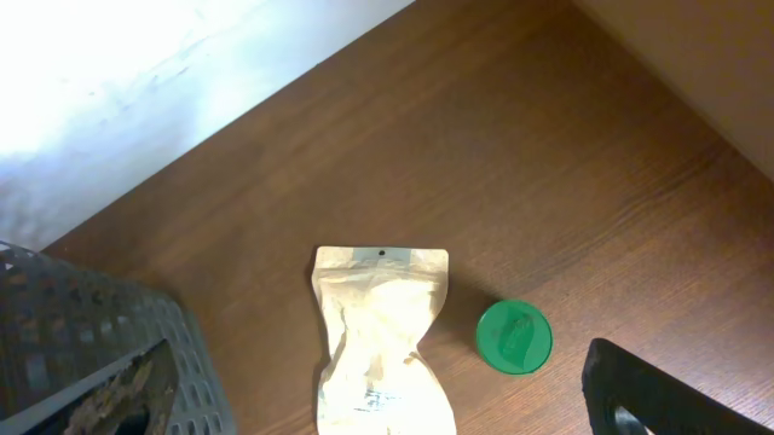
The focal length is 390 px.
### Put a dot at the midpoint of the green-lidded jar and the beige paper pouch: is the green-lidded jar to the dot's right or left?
Right.

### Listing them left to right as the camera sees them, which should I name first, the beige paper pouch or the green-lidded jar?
The beige paper pouch.

